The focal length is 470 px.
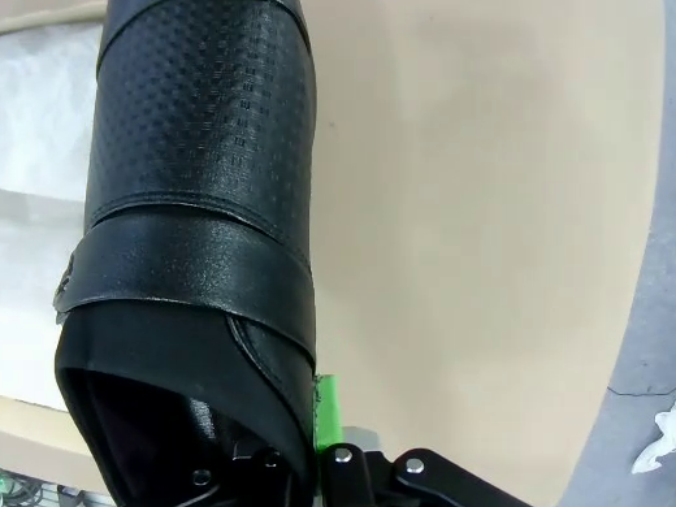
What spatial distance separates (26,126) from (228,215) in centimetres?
24.2

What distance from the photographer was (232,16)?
0.373ft

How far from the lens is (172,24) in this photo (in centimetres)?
11.1

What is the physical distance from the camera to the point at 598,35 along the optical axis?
1.046 ft

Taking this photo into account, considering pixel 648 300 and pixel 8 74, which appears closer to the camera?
pixel 8 74

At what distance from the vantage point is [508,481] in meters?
0.477

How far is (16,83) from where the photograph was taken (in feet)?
0.803

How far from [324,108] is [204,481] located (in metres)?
0.299

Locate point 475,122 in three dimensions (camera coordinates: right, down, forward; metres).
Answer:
(0.107, -0.101, 0.347)

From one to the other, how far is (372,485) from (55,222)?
334 mm

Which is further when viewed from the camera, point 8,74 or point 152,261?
point 8,74

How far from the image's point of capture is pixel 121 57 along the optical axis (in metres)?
0.114

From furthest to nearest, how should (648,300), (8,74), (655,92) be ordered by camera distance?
(648,300) → (655,92) → (8,74)

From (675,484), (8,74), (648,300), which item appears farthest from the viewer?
(675,484)

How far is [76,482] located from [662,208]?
5.318ft

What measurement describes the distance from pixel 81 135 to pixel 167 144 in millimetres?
203

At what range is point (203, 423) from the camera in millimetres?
119

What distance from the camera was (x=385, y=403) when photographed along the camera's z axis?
43.5cm

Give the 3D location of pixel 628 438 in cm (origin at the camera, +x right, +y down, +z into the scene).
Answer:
(118.6, 74.0, 155.5)

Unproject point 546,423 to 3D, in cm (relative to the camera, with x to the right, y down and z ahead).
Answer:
(22.3, 17.9, 44.6)

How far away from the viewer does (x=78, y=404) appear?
10.2cm

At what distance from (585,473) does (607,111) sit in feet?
5.990

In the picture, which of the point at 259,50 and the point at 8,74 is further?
the point at 8,74
